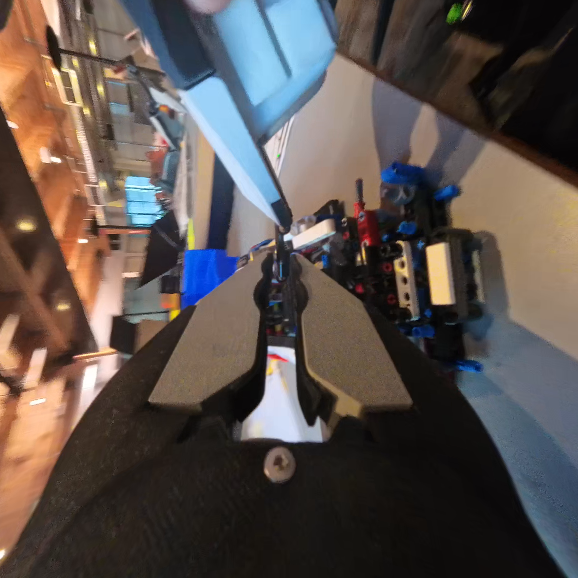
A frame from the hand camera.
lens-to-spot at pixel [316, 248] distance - 0.179 metres
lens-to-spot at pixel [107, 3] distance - 4.277 metres
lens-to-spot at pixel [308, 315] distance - 0.091 metres
